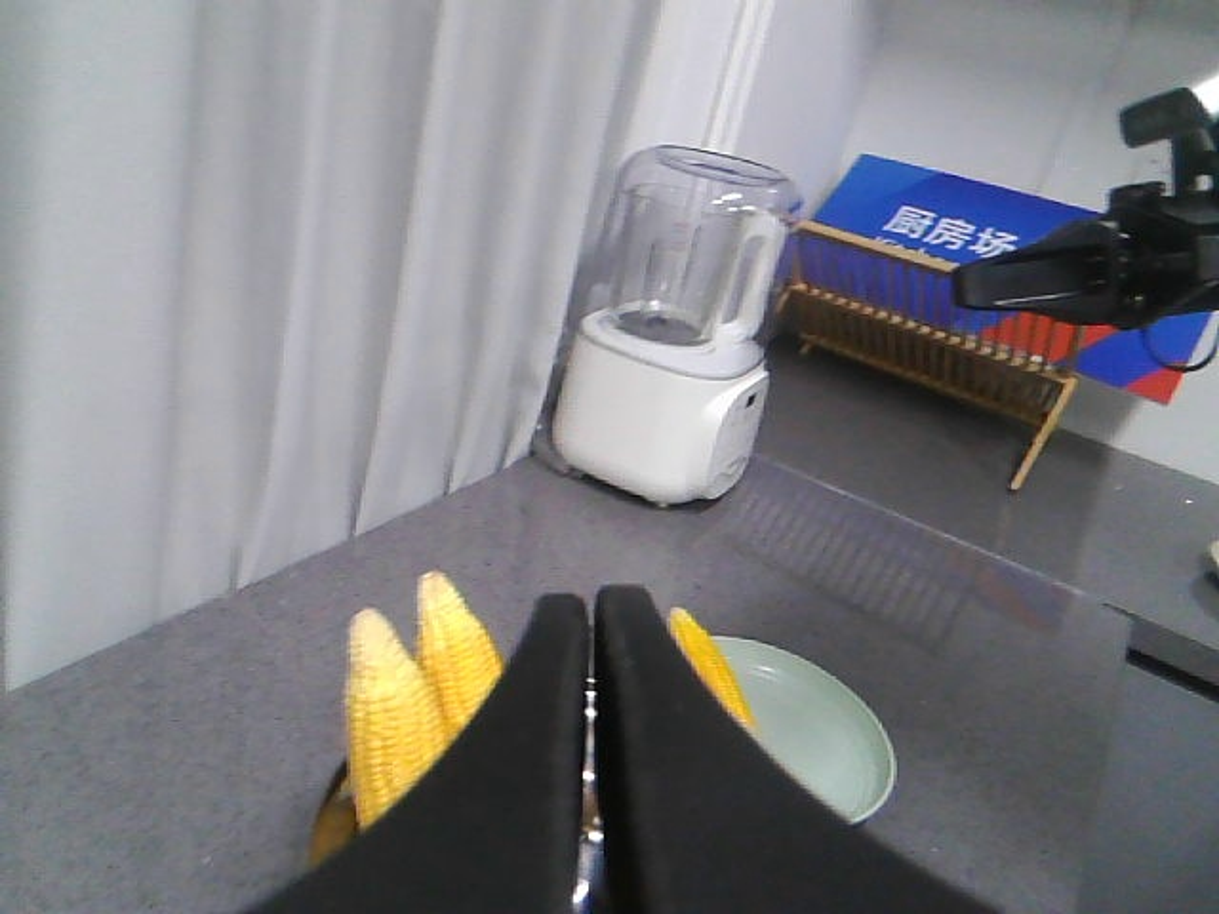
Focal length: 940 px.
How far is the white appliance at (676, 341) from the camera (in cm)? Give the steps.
Actual span: about 37.4 cm
Edges: (636, 494), (726, 157)
Span in pixels = sqrt((726 - 636)^2 + (494 - 157)^2) = 349 px
Distance from the camera = focal length * actual span / span in pixels = 940 * 37.4 / 349 = 100.7 cm
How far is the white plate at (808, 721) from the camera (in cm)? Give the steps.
Actual span: about 17.5 cm
Edges: (724, 637), (886, 798)
Span in pixels = sqrt((886 - 724)^2 + (798 - 637)^2) = 228 px
Distance from the camera = focal length * actual span / span in pixels = 940 * 17.5 / 228 = 72.1 cm
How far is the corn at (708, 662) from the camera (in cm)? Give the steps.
Actual span: about 11.8 cm
Edges: (672, 609), (753, 726)
Span in pixels = sqrt((753 - 672)^2 + (726 - 609)^2) = 142 px
Distance from the camera = focal length * actual span / span in pixels = 940 * 11.8 / 142 = 78.1 cm
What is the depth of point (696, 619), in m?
0.863
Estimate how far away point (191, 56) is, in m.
0.556
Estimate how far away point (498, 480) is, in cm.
103.7
